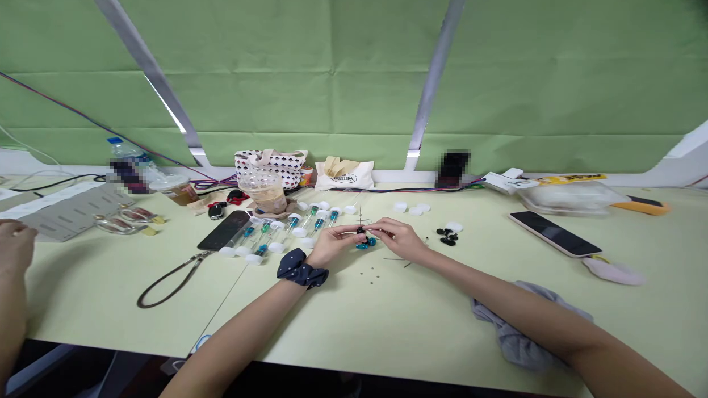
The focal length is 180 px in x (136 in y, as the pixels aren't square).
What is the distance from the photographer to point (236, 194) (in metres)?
0.585

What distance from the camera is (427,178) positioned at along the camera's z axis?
65.2 centimetres

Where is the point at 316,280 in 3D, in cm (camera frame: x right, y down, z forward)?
(-6.2, 17.4, 29.0)

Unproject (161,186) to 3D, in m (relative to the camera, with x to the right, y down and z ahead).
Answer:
(-0.565, -0.050, 0.501)

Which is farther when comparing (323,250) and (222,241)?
(222,241)

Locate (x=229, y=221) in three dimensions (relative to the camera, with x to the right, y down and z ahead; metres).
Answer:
(-0.346, 0.082, 0.484)

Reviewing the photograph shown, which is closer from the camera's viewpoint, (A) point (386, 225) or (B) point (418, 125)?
(A) point (386, 225)

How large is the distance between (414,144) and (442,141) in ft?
0.286

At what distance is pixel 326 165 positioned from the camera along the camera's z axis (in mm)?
577

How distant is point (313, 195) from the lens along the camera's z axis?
1.919 ft

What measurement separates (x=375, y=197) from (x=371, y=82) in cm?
40.5

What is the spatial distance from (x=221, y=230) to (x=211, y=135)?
1.412 feet

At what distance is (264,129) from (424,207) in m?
0.587

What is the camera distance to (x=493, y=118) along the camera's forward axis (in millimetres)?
480

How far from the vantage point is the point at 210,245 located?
415 millimetres

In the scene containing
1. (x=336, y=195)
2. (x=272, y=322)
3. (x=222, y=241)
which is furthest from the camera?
(x=336, y=195)

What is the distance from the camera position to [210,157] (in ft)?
2.049

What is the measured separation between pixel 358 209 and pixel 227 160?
53.1 cm

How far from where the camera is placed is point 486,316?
0.957 ft

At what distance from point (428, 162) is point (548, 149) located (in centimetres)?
33.5

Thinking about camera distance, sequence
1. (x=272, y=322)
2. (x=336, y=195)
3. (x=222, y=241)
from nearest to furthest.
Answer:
(x=272, y=322) → (x=222, y=241) → (x=336, y=195)

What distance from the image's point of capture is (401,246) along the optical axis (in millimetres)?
318

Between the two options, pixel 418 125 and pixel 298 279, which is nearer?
pixel 298 279
